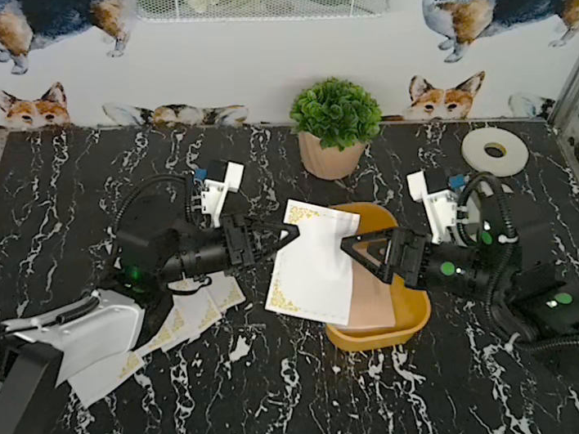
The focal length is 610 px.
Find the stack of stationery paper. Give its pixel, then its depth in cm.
(371, 302), 97.8 cm
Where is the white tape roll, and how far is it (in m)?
(473, 145), 1.209 m
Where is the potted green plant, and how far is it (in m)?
(333, 119), 1.013 m
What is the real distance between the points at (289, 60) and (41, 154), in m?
0.52
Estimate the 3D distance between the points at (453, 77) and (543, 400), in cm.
61.0
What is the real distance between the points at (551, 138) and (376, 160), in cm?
37.2
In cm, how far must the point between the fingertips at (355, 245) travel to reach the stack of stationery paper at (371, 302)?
24.0
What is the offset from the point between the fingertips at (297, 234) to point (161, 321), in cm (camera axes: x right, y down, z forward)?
-16.5, 9.5, -7.7
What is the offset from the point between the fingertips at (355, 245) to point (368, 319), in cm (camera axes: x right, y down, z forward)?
5.2, 13.4, 17.8
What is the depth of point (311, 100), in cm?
104.4
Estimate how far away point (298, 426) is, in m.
0.86
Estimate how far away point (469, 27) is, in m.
1.11
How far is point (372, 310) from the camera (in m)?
0.96
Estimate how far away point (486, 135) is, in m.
1.23
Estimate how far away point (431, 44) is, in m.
1.13
